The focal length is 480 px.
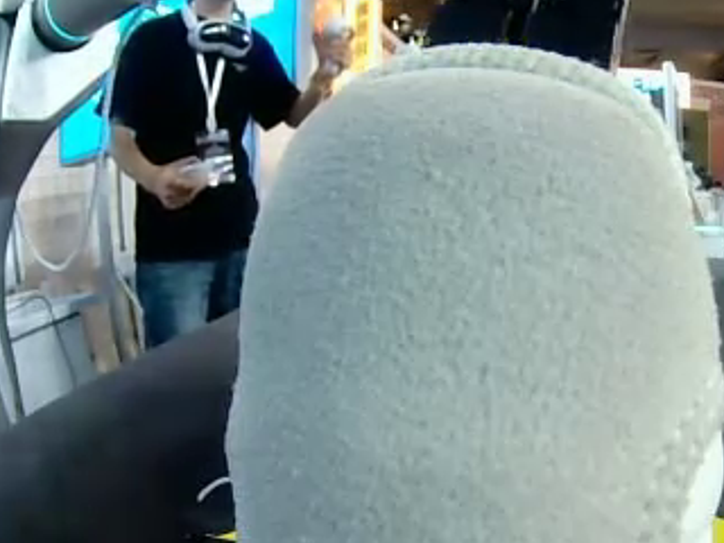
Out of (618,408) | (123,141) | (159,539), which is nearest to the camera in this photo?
(618,408)

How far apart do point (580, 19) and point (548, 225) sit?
3.51 inches

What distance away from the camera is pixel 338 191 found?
0.05 m

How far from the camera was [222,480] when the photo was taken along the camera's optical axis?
19.6cm

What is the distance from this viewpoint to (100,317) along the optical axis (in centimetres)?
199.1

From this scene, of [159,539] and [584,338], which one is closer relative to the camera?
[584,338]

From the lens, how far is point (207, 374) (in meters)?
0.35

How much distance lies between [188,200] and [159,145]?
163mm

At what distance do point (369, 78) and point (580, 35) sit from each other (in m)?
0.08

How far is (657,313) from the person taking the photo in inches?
1.62

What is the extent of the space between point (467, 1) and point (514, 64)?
0.07 m

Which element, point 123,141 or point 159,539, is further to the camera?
point 123,141

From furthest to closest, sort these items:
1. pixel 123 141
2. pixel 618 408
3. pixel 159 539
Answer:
pixel 123 141, pixel 159 539, pixel 618 408

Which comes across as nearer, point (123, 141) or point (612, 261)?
point (612, 261)

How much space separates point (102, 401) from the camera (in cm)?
31.1

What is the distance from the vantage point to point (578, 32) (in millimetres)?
103

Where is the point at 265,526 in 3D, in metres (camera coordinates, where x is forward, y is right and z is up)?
(0.048, -0.013, -0.028)

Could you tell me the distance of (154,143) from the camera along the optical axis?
99.1 centimetres

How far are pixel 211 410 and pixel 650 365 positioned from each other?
0.28 meters

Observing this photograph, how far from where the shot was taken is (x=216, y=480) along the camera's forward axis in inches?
7.80

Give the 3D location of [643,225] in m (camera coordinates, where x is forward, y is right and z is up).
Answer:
(0.043, 0.029, 0.006)

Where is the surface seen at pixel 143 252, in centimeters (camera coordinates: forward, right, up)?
(105.7, -52.8, 6.1)
